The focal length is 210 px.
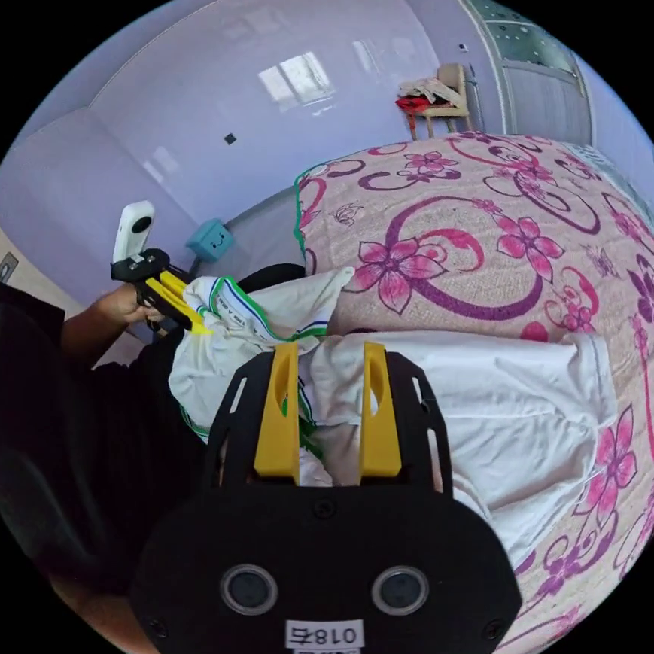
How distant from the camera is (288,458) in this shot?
0.059m

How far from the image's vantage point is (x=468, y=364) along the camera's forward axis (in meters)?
0.130

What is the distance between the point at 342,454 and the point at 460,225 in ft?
0.834

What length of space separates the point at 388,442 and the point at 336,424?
0.093 m

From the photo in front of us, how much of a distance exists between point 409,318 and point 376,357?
8.3 centimetres

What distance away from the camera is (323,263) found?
0.773 ft

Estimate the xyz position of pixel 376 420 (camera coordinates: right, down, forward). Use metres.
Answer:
(0.018, 0.034, 0.071)

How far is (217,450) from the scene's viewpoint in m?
0.059

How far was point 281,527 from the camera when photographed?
0.117 feet

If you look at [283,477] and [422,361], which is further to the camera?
[422,361]

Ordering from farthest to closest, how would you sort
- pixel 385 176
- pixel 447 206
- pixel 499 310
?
1. pixel 385 176
2. pixel 447 206
3. pixel 499 310

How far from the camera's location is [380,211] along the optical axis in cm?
24.4

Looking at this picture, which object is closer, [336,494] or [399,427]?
[336,494]

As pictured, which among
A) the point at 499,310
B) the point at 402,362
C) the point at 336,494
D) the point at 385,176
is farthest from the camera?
the point at 385,176

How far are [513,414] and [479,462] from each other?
0.131ft

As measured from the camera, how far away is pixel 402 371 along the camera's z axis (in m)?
0.090

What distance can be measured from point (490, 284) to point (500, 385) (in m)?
0.092

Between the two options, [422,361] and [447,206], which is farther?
[447,206]

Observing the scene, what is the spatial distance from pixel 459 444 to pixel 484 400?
3.5 centimetres

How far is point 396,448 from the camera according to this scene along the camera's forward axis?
0.199ft

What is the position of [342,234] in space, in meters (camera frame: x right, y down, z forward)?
(0.018, -0.113, 0.246)

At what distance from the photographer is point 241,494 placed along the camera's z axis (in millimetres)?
43

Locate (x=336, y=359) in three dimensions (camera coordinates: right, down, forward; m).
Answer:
(0.008, 0.025, 0.166)
